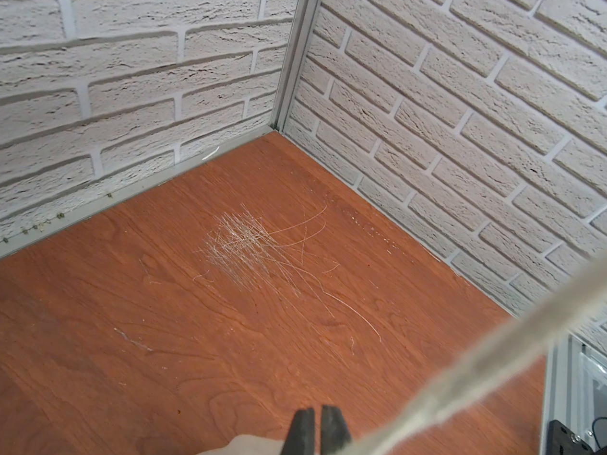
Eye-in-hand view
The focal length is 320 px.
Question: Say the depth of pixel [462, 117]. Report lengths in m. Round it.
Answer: 0.56 m

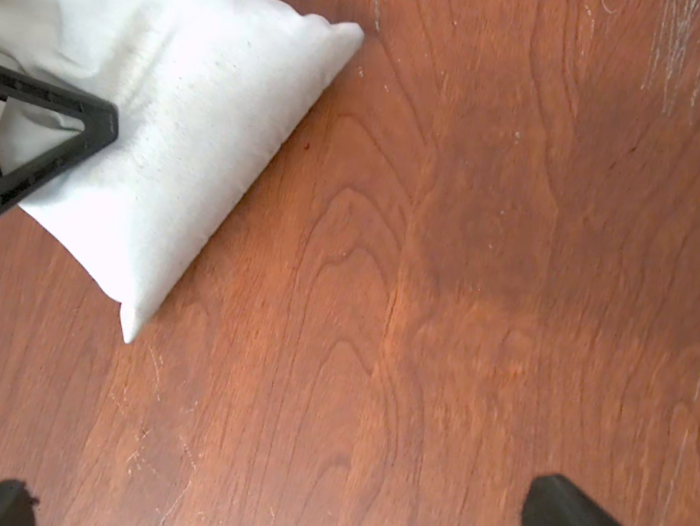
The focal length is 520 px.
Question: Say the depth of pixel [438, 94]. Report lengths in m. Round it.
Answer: 0.28 m

